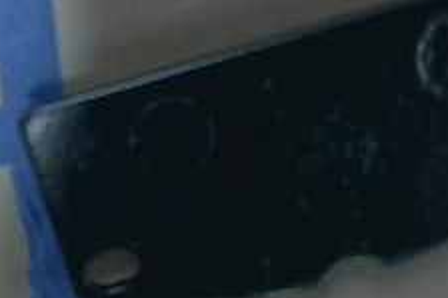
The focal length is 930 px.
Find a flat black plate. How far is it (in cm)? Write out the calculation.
Location: (335, 143)
Edge pixels: (305, 33), (372, 257)
Apparent span = sqrt((372 - 305)^2 + (257 - 33)^2) = 234 px
Physical span: about 3.8 cm
Depth = focal length * physical span / apparent span = 930 * 3.8 / 234 = 15.1 cm
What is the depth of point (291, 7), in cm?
14.7
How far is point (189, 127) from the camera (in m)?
0.14
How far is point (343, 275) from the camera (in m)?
0.16
